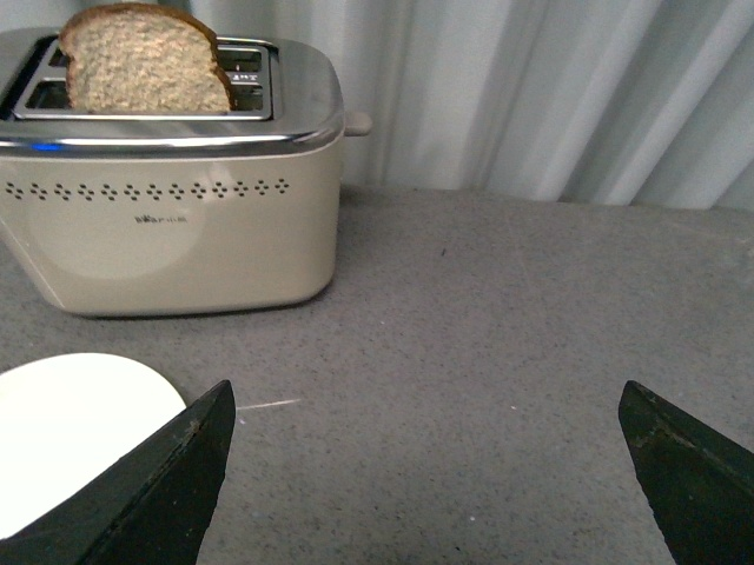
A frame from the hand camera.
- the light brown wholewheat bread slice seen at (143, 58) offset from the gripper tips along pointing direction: 25 cm
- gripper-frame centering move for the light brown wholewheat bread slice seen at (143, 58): left by 16 cm; up by 5 cm
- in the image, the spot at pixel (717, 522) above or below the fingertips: below
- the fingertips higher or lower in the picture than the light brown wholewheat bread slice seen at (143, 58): lower
